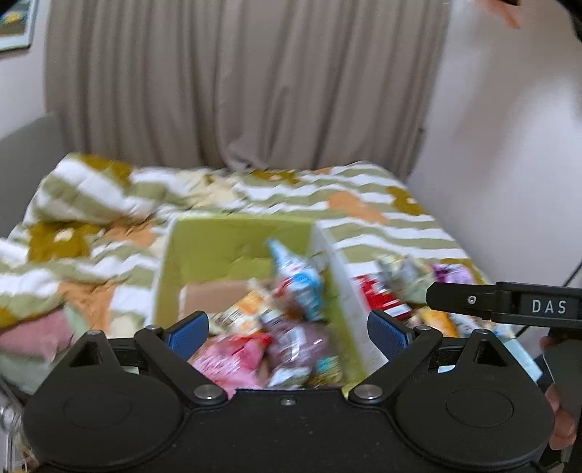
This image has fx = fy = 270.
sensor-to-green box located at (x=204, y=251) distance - 44.7 cm.
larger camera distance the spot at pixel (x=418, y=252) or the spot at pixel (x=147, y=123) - The spot at pixel (x=147, y=123).
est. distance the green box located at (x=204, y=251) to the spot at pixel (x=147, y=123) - 118.5 cm.
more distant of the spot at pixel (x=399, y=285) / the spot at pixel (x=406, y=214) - The spot at pixel (x=406, y=214).
